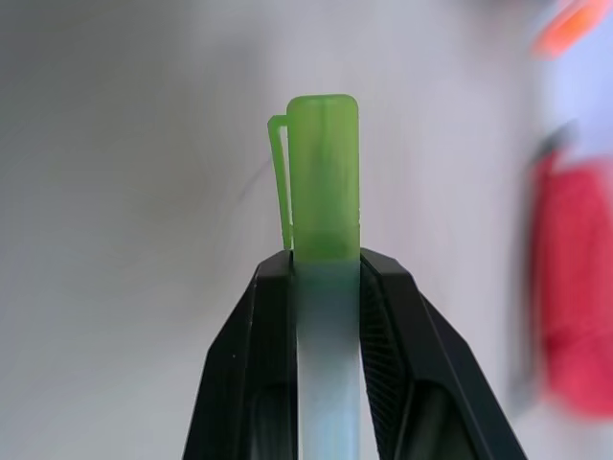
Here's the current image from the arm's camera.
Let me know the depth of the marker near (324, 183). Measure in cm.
8.0 centimetres.

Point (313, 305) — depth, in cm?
8.6 centimetres.

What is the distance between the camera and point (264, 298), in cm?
6.9 centimetres.

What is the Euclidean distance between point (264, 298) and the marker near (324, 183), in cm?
2.7 centimetres.

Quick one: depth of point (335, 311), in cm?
8.6 centimetres.

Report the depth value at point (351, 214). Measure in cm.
8.2 centimetres.

